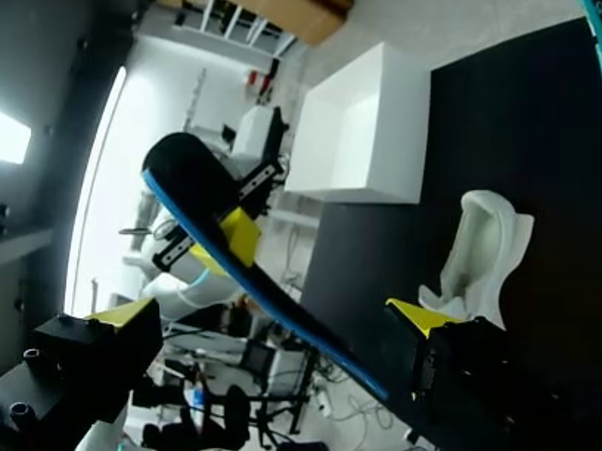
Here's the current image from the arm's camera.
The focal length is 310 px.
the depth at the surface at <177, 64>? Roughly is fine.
It's roughly 4.37 m from the lens.

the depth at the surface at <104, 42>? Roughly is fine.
It's roughly 3.75 m from the lens.

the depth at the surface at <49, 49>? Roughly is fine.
It's roughly 2.52 m from the lens.

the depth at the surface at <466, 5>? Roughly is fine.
It's roughly 1.35 m from the lens.

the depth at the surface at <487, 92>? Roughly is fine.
It's roughly 0.45 m from the lens.

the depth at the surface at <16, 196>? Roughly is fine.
It's roughly 2.91 m from the lens.

